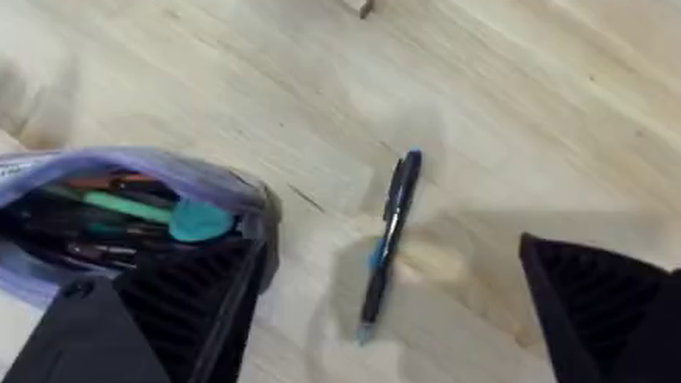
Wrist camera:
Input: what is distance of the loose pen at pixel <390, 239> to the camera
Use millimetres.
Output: about 407 millimetres
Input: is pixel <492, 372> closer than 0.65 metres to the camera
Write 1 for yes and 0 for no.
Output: 1
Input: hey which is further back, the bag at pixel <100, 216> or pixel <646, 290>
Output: the bag at pixel <100, 216>
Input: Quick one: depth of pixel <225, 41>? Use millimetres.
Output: about 441 millimetres
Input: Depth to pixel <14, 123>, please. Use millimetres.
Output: about 455 millimetres
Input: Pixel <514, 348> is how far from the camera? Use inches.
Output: about 15.6 inches
